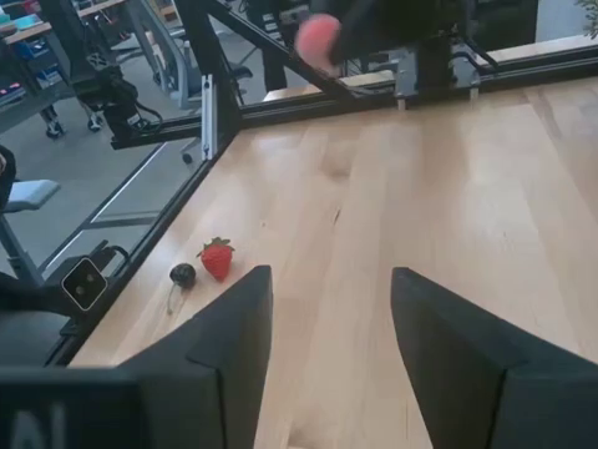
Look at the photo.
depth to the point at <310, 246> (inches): 17
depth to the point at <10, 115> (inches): 178
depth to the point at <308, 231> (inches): 18
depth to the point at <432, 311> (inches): 3
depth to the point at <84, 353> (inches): 15
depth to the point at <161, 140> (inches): 33
